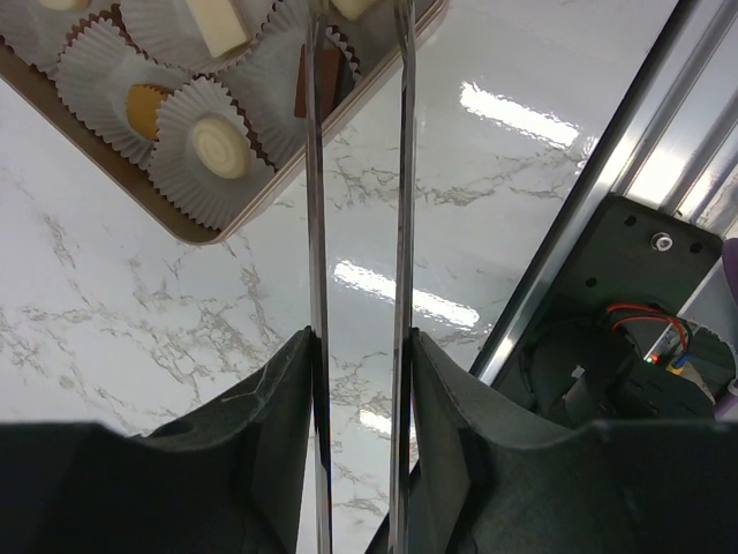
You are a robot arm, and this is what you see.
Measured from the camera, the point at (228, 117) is 24.0 cm away.
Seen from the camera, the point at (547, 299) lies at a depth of 27.4 cm.
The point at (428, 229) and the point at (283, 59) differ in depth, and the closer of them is the point at (283, 59).
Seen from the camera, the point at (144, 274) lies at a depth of 31.1 cm.
